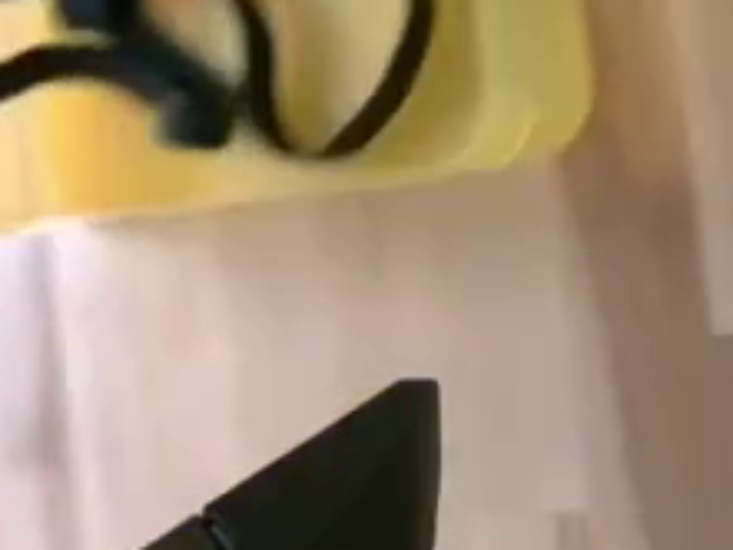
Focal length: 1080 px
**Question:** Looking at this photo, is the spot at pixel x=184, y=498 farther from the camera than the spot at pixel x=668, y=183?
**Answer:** yes

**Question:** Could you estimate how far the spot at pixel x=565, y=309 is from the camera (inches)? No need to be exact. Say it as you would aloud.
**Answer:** twelve inches

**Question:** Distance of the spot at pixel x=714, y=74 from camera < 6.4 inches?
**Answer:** no

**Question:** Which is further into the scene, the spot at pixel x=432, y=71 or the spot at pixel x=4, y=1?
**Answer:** the spot at pixel x=4, y=1

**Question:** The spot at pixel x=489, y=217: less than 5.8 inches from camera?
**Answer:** no

